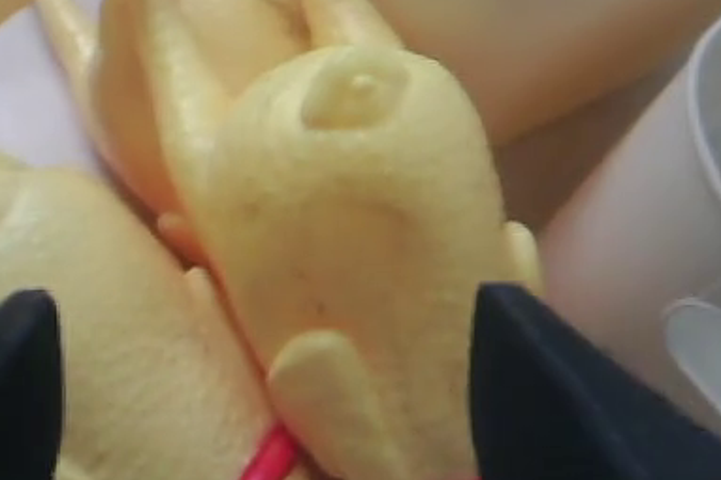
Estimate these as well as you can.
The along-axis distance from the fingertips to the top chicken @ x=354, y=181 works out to 0.102 m.
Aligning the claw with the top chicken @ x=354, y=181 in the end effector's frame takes 0.023 m right and 0.024 m down.
